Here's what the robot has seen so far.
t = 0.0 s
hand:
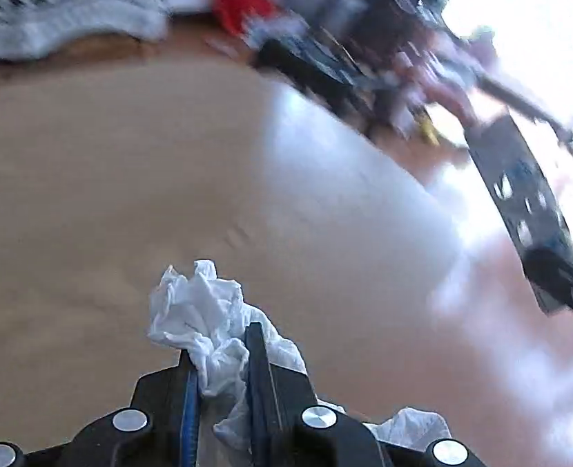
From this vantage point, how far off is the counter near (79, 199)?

about 34.4cm

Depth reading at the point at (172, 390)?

about 8.8cm

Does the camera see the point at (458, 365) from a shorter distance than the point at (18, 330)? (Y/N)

N

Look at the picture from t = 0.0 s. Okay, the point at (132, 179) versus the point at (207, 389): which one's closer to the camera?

the point at (207, 389)

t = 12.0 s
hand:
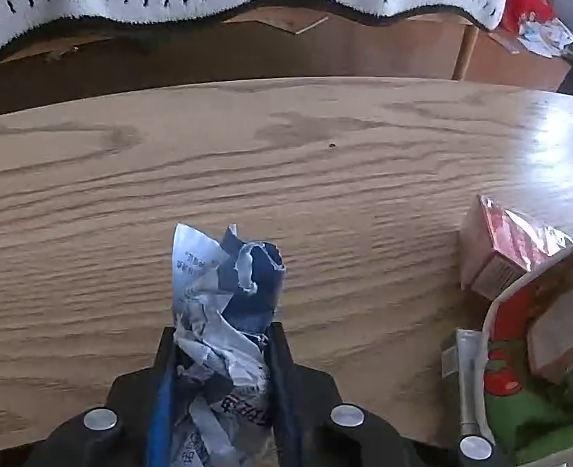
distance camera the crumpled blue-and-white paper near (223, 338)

about 10.3cm

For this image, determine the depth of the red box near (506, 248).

about 16.7cm

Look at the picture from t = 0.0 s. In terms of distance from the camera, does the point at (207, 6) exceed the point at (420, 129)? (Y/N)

Y

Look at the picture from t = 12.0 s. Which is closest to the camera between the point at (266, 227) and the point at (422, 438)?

the point at (422, 438)

